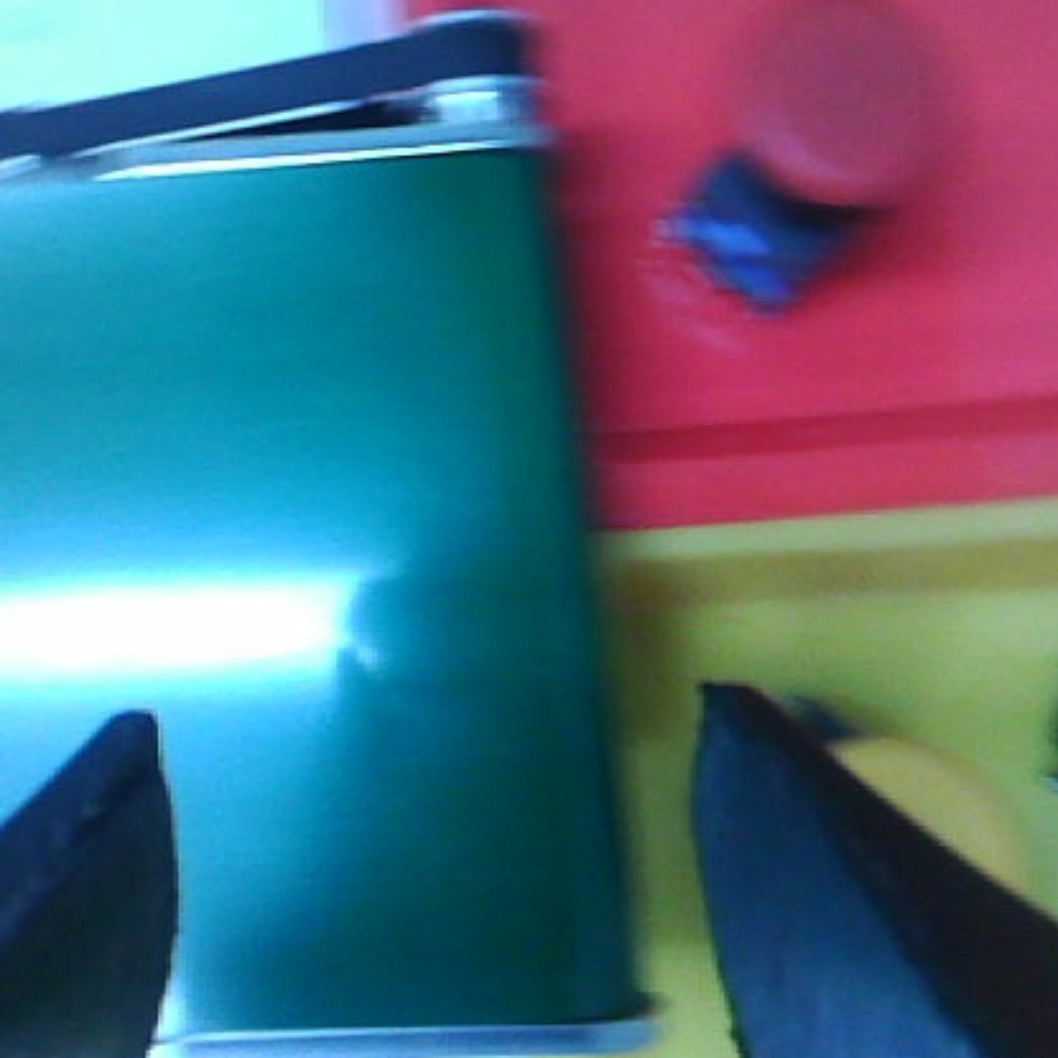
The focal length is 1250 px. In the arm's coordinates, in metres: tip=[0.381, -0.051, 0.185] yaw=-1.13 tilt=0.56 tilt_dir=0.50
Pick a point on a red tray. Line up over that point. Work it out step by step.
Red tray: at (1031, 332)
Where the gripper would land: (471, 761)
Error right in the picture ≈ 0.128 m
Error up in the picture ≈ 0.089 m
Picture right, in the arm's axes = (cos(yaw), sin(yaw)) = (cos(-1.13), sin(-1.13)) = (0.427, -0.904)
Picture up, in the arm's axes = (-sin(yaw), cos(yaw)) = (0.904, 0.427)
Move = error right * picture right + error up * picture up = 0.128 * (0.427, -0.904) + 0.089 * (0.904, 0.427) = (0.135, -0.078) m
Target = tip + move = (0.381, -0.051) + (0.135, -0.078) = (0.516, -0.129) m
Length of the move = sqrt(0.135^2 + (-0.078)^2) = 0.156 m
Lined up before moving (within 0.02 m)? 0.156 >= 0.02, so no
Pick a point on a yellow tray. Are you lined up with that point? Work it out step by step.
Yellow tray: at (929, 623)
Where the gripper would land: (471, 761)
Error right in the picture ≈ 0.101 m
Error up in the picture ≈ 0.025 m
Picture right, in the arm's axes = (cos(yaw), sin(yaw)) = (cos(-1.13), sin(-1.13)) = (0.427, -0.904)
Picture up, in the arm's axes = (-sin(yaw), cos(yaw)) = (0.904, 0.427)
Move = error right * picture right + error up * picture up = 0.101 * (0.427, -0.904) + 0.025 * (0.904, 0.427) = (0.066, -0.081) m
Target = tip + move = (0.381, -0.051) + (0.066, -0.081) = (0.447, -0.132) m
Length of the move = sqrt(0.066^2 + (-0.081)^2) = 0.104 m
Lined up (within 0.02 m)? 0.104 >= 0.02, so no
